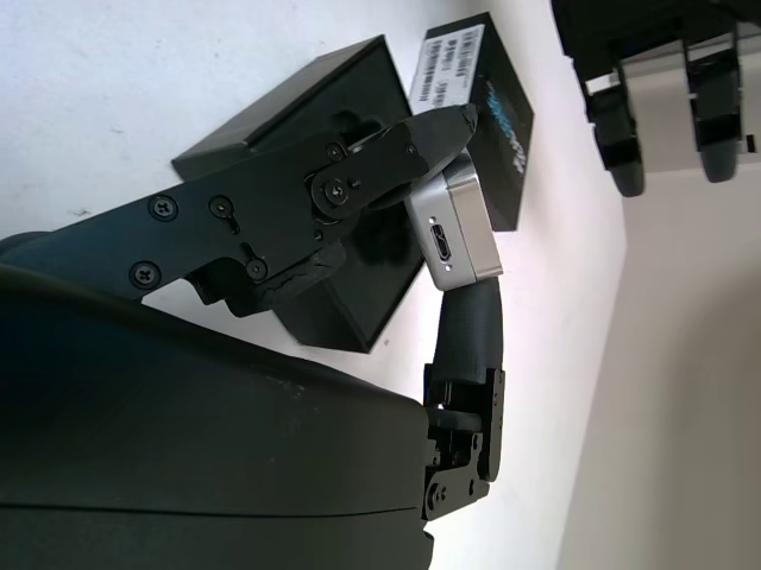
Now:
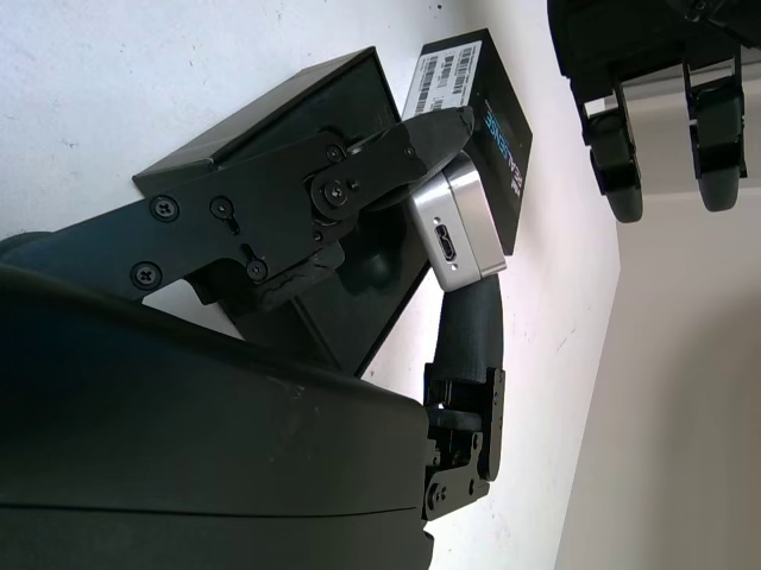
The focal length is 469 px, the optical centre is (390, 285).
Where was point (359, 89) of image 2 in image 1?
[371, 76]
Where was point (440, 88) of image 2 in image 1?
[444, 71]
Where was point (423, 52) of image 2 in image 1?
[428, 37]
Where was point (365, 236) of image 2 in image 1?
[380, 211]
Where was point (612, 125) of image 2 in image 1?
[614, 102]
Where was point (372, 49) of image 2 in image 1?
[382, 37]
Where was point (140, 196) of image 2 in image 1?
[178, 178]
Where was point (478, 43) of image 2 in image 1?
[480, 26]
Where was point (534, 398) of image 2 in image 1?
[541, 372]
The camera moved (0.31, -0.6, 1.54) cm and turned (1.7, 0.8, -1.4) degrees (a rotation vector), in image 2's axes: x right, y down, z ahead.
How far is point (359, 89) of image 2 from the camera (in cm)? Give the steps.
Same point in image 1: (371, 76)
Lens distortion: small
With the camera's turn undone = (371, 76) rotated by (-1.7, -0.8, 1.4) degrees = (370, 92)
Parallax in x = 370 − 359 = 11 px
Pixels from centre = 370 − 390 = -20 px
Depth = (focal length × move right − pixels from centre × move ahead) ÷ parallax = (469 × 0.31 − (-20) × 1.54) ÷ 11 = (145.39 − (-30.8)) ÷ 11 = 176.19 ÷ 11 = 16.0 cm
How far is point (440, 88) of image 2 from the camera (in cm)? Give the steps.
Same point in image 1: (444, 71)
Lens distortion: small
With the camera's turn undone = (444, 71) rotated by (-1.7, -0.8, 1.4) degrees = (442, 89)
Parallax in x = 442 − 440 = 2 px, too small to triangulate
Depth by eye ≈ 24.6 cm
